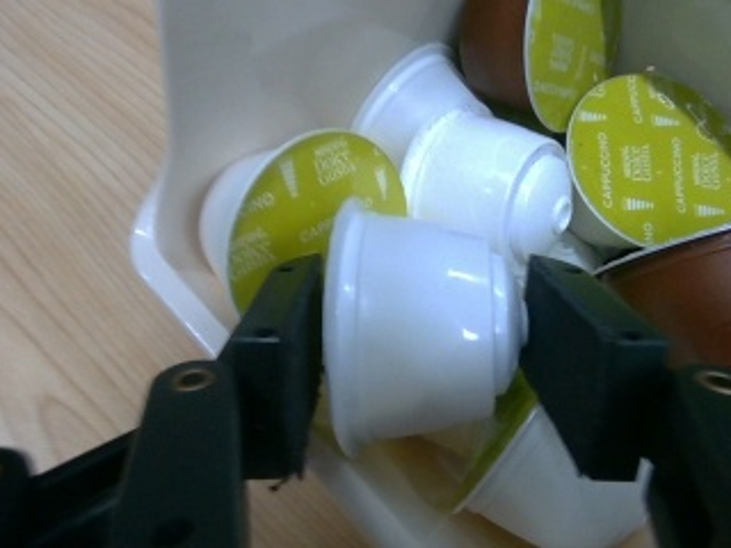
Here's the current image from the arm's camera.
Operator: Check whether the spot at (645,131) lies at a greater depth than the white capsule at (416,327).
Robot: Yes
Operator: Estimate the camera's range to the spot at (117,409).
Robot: Roughly 14.3 centimetres
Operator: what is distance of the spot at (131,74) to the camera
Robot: Roughly 20.7 centimetres
